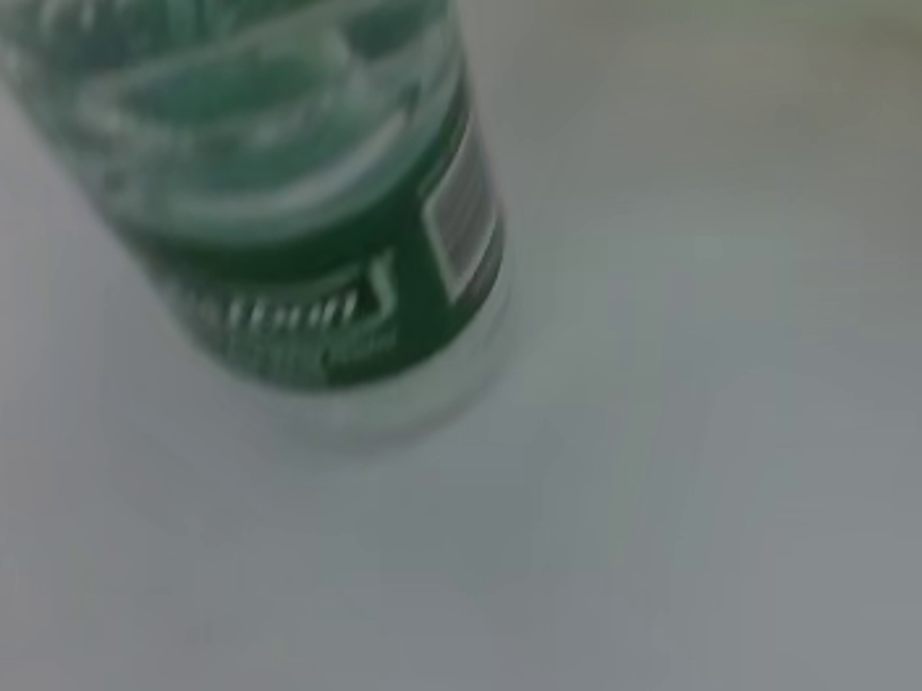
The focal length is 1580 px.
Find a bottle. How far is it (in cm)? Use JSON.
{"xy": [244, 69], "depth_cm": 18.7}
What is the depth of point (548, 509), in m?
0.284
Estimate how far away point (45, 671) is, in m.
0.278
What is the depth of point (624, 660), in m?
0.275
